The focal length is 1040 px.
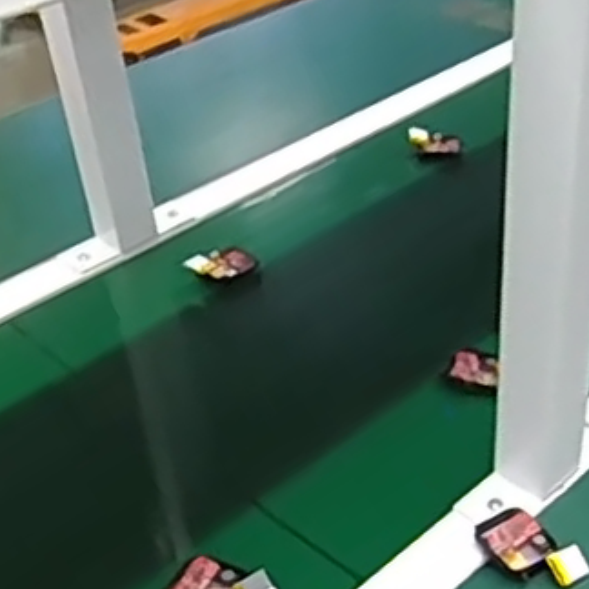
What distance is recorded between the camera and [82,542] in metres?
1.280

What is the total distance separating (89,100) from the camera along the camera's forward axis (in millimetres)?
814

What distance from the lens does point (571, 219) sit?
511 millimetres

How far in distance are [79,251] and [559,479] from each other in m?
0.462

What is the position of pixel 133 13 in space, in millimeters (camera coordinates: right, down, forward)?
(-397, -696, 2721)

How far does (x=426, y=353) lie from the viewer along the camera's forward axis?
1.049 m

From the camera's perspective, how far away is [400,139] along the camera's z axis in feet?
3.222

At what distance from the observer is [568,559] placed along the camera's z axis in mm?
559

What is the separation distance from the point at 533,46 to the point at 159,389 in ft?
1.920

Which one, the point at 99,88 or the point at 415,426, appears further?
the point at 99,88

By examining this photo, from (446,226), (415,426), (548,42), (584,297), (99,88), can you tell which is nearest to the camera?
(548,42)

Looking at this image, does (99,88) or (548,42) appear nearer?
(548,42)

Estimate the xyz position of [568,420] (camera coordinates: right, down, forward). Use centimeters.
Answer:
(15.9, 7.3, 59.1)

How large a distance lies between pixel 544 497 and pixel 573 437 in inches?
1.71

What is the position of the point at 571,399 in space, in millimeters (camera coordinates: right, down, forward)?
(159, 60, 585)

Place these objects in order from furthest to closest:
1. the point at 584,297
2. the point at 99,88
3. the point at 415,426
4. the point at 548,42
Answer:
the point at 99,88, the point at 415,426, the point at 584,297, the point at 548,42

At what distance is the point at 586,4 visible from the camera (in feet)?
1.469

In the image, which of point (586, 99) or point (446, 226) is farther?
point (446, 226)

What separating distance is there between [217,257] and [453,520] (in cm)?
33.4

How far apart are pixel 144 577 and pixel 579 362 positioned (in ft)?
2.847

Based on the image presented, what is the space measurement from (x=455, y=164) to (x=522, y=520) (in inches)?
18.04

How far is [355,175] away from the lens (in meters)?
1.014

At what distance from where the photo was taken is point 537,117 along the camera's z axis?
0.494 m
